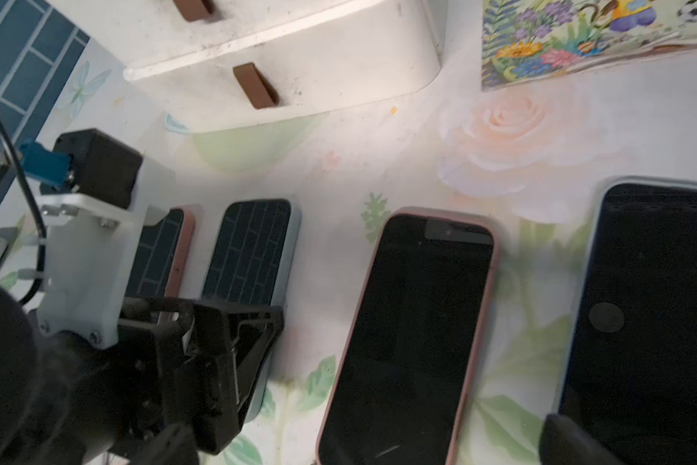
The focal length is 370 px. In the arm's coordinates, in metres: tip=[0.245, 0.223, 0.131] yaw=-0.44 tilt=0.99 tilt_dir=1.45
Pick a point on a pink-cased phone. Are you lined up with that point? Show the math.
Pink-cased phone: at (414, 212)
Going straight down, the gripper lands at: (457, 429)
Offset right in the image ~ -0.015 m
Offset up in the image ~ 0.118 m
Image right, in the arm's axes = (cos(yaw), sin(yaw)) = (cos(-0.44), sin(-0.44)) = (0.905, -0.426)
Image up, in the arm's axes = (-sin(yaw), cos(yaw)) = (0.426, 0.905)
Move = offset right * image right + offset up * image up = -0.015 * (0.905, -0.426) + 0.118 * (0.426, 0.905) = (0.037, 0.113) m
Target = tip + move = (0.245, 0.223) + (0.037, 0.113) = (0.282, 0.336) m
Length of the move = sqrt(0.037**2 + 0.113**2) = 0.119 m
Lined up (within 0.02 m)? 0.119 >= 0.02, so no
